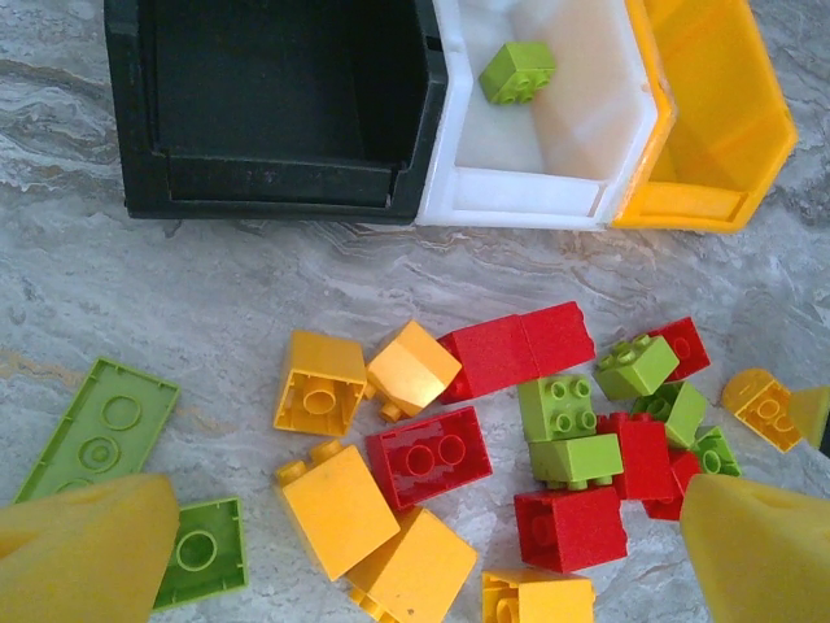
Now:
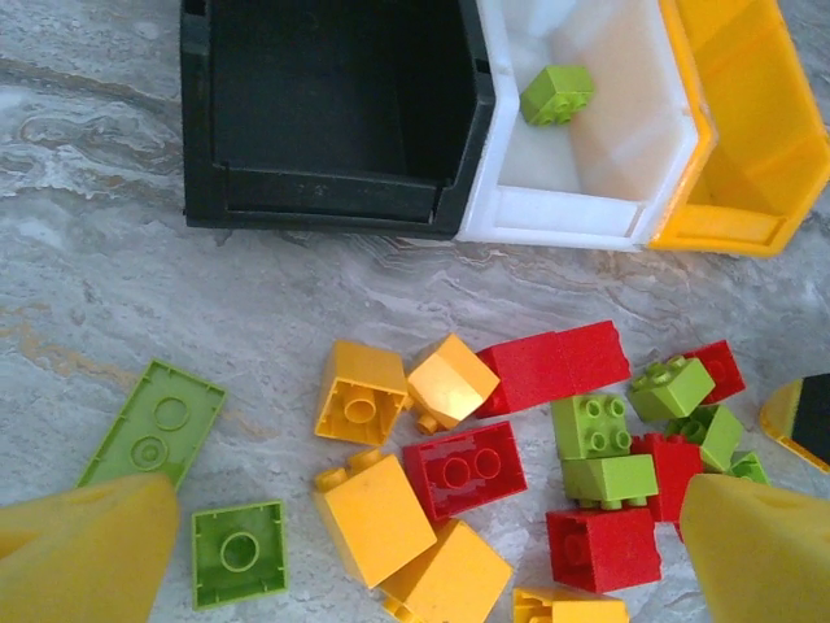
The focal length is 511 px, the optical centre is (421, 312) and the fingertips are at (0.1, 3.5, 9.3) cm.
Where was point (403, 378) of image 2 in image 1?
[363, 367]
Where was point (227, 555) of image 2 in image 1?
[183, 555]
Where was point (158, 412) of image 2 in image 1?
[107, 411]
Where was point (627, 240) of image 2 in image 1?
[590, 220]
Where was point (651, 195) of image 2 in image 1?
[613, 173]
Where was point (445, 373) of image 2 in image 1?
[406, 360]
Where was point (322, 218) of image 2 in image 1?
[272, 206]
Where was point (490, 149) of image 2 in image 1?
[445, 130]
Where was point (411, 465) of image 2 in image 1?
[374, 454]
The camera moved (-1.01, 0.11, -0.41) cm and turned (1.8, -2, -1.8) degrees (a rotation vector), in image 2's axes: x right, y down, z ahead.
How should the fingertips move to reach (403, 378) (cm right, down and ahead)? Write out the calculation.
In image 1: (363, 367)
Lens distortion: small
Without the rotation = (363, 367) rotated by (-1.8, 2, 1.8) degrees = (379, 382)
Parallax in x = 379 - 403 = -24 px
Pixels from centre = 379 - 421 = -42 px
Depth = (focal length * move right - pixels from centre * move ahead) / parallax = (511 * (-1.01) - (-42) * (-0.41)) / (-24) = (-516.11 - 17.22) / (-24) = -533.33 / (-24) = 22.2 cm
Right of the camera = (x - centre x) * depth / focal length = (403 - 421) * 22.2 / 511 = -0.8 cm
Down from the camera = (y - centre y) * depth / focal length = (378 - 312) * 22.2 / 511 = 2.9 cm
From the fingertips = (right, down, depth) - fingertips = (-0.8, 2.9, 22.2) - (0.1, 3.5, 9.3) = (-0.9, -0.6, 12.9) cm
Between the fingers? no
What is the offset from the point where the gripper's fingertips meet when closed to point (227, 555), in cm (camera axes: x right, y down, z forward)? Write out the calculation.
In image 1: (183, 555)
Lens distortion: small
Without the rotation = (183, 555) rotated by (-1.8, 2, 1.8) degrees = (193, 564)
Parallax in x = 193 - 227 = -34 px
Pixels from centre = 193 - 421 = -228 px
Depth = (focal length * move right - pixels from centre * move ahead) / parallax = (511 * (-1.01) - (-228) * (-0.41)) / (-34) = (-516.11 - 93.48) / (-34) = -609.59 / (-34) = 17.9 cm
Right of the camera = (x - centre x) * depth / focal length = (227 - 421) * 17.9 / 511 = -6.8 cm
Down from the camera = (y - centre y) * depth / focal length = (555 - 312) * 17.9 / 511 = 8.5 cm
From the fingertips = (right, down, depth) - fingertips = (-6.8, 8.5, 17.9) - (0.1, 3.5, 9.3) = (-6.9, 5.0, 8.6) cm
Between the fingers? no
